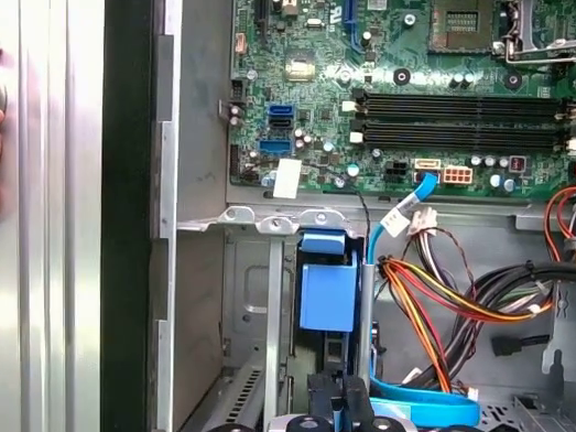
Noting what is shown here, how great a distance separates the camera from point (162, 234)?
0.555 feet

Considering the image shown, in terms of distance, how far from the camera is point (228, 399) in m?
0.268

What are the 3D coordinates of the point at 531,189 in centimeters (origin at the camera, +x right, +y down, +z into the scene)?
(16.7, -1.9, 29.0)

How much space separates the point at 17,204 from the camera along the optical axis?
36.3 centimetres

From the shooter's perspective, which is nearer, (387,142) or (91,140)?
(387,142)

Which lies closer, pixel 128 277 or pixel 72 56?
pixel 128 277

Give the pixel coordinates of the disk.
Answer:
(329, 297)

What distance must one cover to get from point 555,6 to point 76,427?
1.590ft

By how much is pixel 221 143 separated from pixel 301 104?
0.205 feet

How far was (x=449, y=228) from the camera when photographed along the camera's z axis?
30.8 cm

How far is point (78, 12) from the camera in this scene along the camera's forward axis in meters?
0.349

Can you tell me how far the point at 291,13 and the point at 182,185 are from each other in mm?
151

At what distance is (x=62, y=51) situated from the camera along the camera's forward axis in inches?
13.88

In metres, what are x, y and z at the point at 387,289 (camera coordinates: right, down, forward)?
(0.074, 0.055, 0.320)

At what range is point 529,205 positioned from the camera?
0.300 meters

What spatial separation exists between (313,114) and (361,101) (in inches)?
1.43

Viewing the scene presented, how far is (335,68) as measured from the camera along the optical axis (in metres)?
0.306
